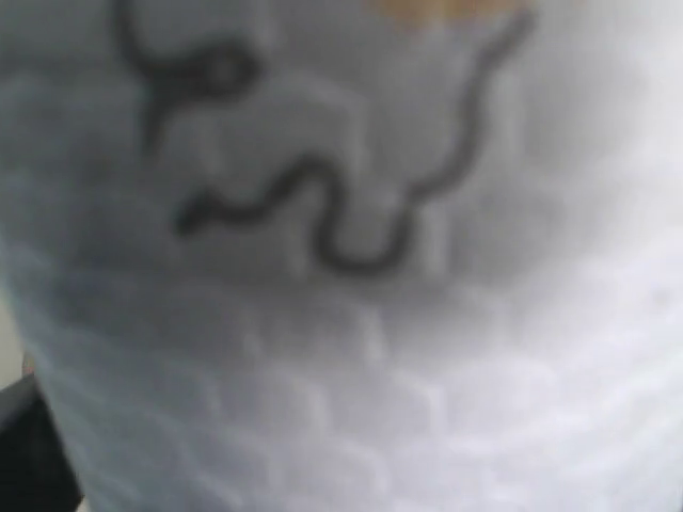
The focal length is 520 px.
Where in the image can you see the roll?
(374, 321)

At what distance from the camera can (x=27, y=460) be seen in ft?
0.28

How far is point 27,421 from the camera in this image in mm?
85

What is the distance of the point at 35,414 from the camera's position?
0.09 meters
